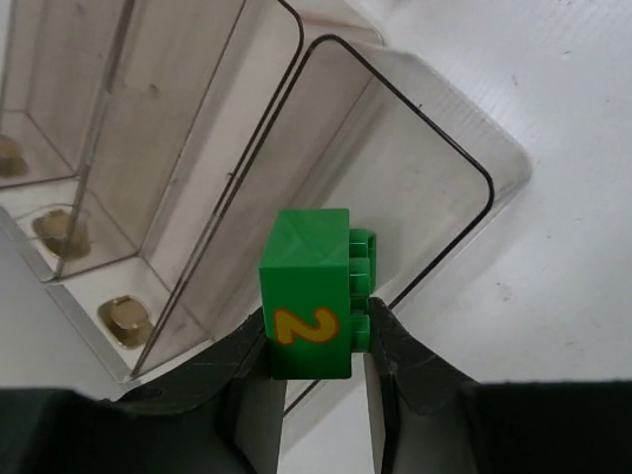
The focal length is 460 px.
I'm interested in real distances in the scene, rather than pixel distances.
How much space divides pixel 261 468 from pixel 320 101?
170mm

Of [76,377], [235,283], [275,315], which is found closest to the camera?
[275,315]

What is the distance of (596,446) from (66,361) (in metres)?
0.523

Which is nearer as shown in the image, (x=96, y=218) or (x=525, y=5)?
(x=525, y=5)

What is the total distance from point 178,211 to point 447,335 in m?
0.184

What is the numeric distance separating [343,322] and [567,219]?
118mm

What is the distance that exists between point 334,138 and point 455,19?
73 millimetres

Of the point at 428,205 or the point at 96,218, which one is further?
the point at 96,218

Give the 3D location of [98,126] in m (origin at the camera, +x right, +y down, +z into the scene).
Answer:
(-0.148, -0.075, 0.326)

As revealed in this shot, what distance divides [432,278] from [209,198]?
143mm

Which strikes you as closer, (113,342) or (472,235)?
(472,235)

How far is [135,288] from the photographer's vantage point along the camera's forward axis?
31.9 centimetres

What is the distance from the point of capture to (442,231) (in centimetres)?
20.1

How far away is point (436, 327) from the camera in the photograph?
214 mm

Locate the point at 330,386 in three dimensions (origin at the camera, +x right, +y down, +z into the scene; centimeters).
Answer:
(0.9, 8.6, 26.2)

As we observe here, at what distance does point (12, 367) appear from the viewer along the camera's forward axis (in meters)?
0.438

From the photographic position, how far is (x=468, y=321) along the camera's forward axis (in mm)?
204

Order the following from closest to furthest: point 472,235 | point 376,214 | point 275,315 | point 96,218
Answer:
point 275,315
point 472,235
point 376,214
point 96,218

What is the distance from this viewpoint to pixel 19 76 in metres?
0.358

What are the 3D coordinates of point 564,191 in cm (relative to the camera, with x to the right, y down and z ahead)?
(9.4, -1.7, 16.9)

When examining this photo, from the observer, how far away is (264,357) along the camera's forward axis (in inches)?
3.92

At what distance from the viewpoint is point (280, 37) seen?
22.5 centimetres

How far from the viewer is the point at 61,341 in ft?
1.570
